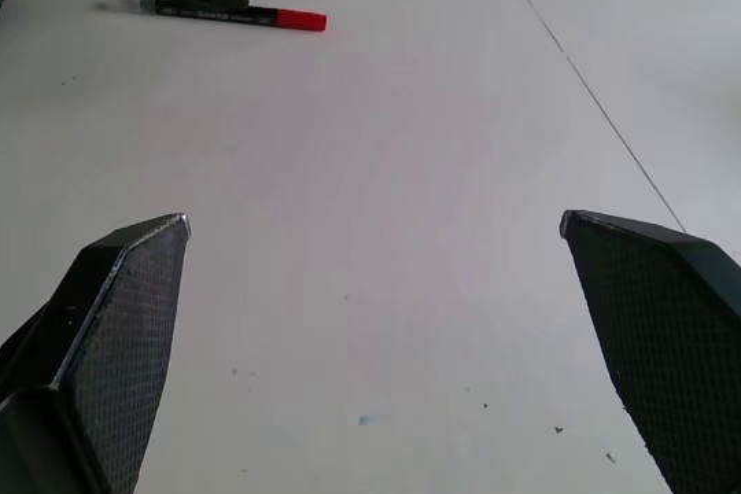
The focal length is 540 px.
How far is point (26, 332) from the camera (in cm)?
6.4
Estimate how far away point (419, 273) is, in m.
0.258
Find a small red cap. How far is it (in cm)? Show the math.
Position in the image: (290, 19)
Edge pixels: (278, 18), (326, 23)
Size in the image = √((326 − 278)² + (23 − 18)²) = 48 px
Real size ≈ 3.3 cm
Depth = focal length × real size / size in the image = 540 × 3.3 / 48 = 37.1 cm
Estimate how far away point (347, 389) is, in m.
0.220
